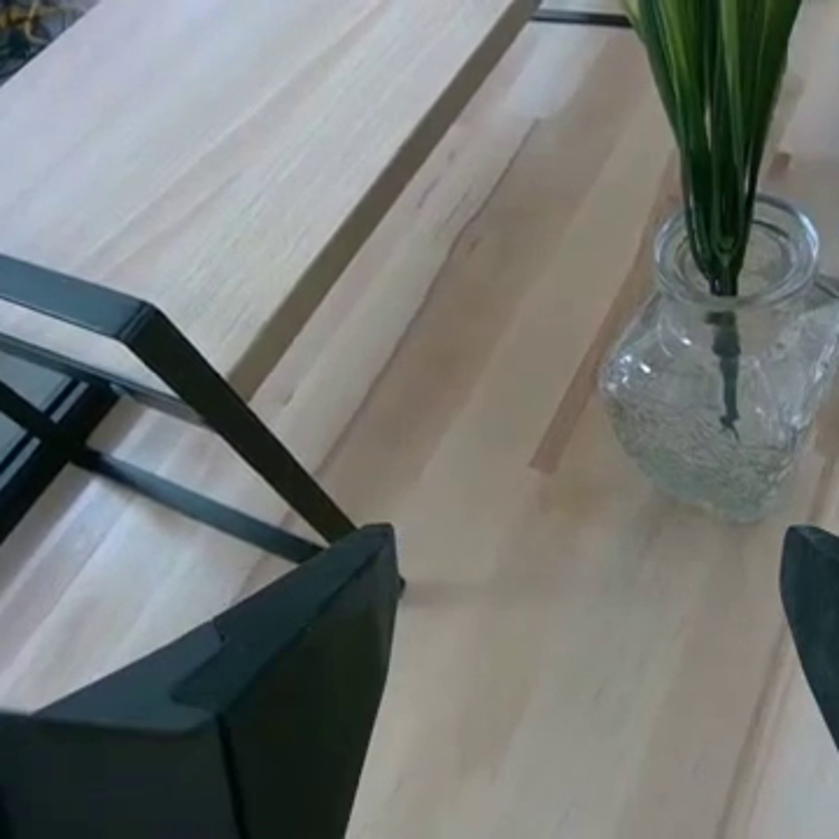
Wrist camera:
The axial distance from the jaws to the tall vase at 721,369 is 11.8 centimeters.
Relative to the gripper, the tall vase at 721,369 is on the right.
